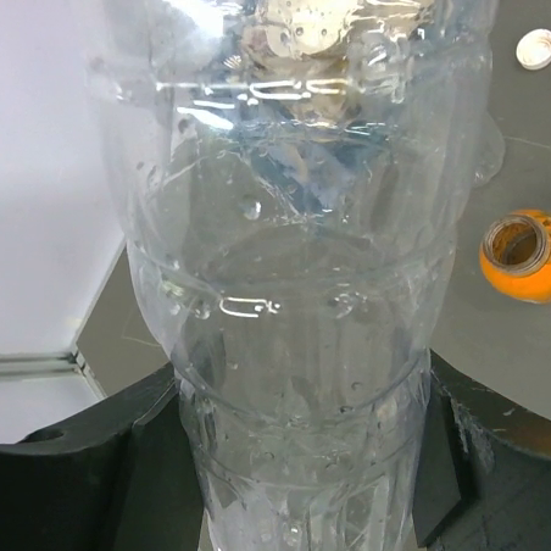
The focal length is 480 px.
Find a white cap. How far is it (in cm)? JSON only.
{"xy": [536, 49], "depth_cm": 40.2}
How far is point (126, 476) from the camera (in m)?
0.072
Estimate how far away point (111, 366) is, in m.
0.719
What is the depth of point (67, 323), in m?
0.783
